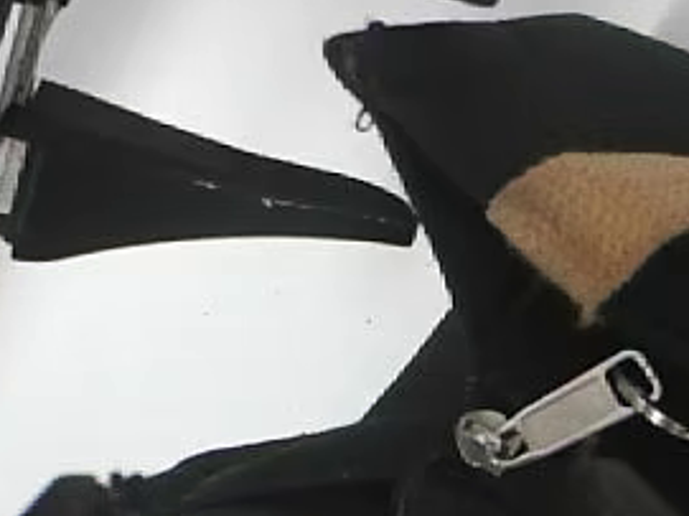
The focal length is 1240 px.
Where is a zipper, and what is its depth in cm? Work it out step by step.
Location: (616, 392)
Opposite edges: (456, 429), (660, 400)
Span in the image = √((660 - 456)² + (429 - 400)²) = 206 px
Real span ≈ 3.1 cm
Distance from the camera = focal length · real span / span in the image = 1240 · 3.1 / 206 = 18.7 cm
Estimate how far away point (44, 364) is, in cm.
48.1
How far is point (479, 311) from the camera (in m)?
0.196
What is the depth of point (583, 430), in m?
0.188
